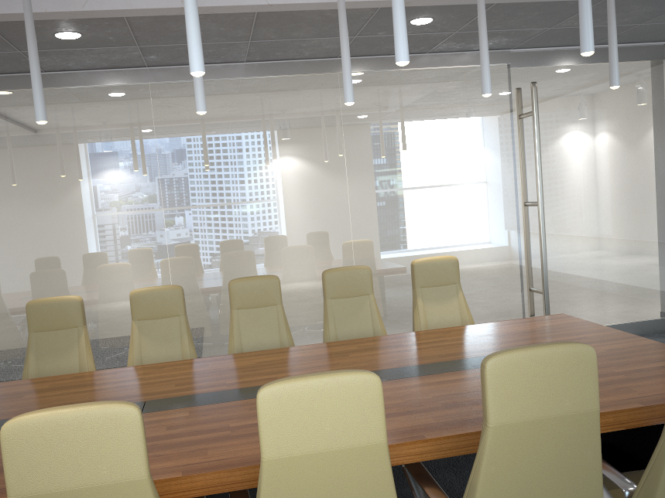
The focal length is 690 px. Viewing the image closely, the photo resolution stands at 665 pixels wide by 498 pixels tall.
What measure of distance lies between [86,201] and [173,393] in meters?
3.63

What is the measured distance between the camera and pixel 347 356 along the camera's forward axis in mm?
4777

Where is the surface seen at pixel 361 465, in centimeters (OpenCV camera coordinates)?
(10, 75, 237)

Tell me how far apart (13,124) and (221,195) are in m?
2.18

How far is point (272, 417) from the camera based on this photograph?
7.49 ft

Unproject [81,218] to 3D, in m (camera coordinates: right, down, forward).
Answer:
(-2.60, -0.32, 7.14)

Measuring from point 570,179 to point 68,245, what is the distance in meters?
5.69

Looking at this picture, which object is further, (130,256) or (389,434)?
(130,256)

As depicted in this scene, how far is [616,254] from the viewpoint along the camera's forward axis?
8.26 meters

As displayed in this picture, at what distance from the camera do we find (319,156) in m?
7.53

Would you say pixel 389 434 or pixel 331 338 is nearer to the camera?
pixel 389 434

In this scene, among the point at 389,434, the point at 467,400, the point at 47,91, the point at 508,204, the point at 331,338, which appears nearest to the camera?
the point at 389,434

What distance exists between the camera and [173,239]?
7316 millimetres

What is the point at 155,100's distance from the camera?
7.20 m

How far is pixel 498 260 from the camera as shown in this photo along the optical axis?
26.1 feet

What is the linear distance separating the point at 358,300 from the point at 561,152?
3.65m

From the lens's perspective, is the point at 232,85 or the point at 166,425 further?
the point at 232,85

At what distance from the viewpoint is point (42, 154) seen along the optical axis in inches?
277

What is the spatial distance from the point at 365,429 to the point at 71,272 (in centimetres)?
559

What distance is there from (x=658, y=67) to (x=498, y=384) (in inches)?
283

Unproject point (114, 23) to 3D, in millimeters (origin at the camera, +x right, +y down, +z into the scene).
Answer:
(-1705, -1768, 5436)

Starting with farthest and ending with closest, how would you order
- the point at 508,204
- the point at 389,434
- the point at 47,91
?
1. the point at 508,204
2. the point at 47,91
3. the point at 389,434

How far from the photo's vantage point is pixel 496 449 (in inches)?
96.8
